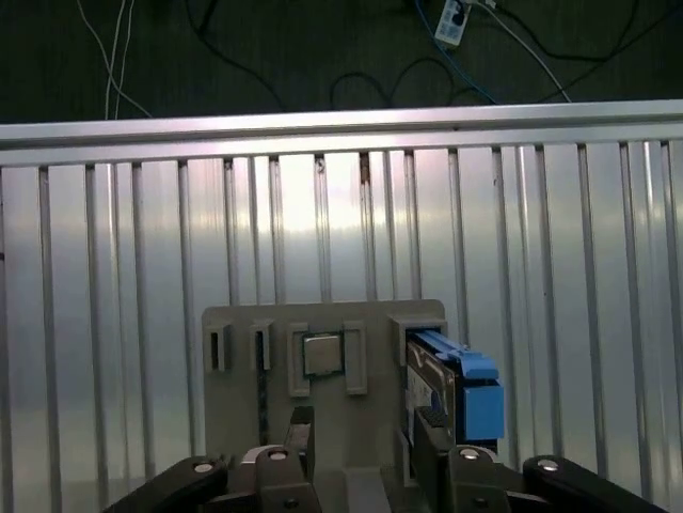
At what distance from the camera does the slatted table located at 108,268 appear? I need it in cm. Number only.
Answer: 36.5
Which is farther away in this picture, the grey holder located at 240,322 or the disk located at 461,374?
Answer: grey holder
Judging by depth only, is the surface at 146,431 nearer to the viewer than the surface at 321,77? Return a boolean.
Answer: true
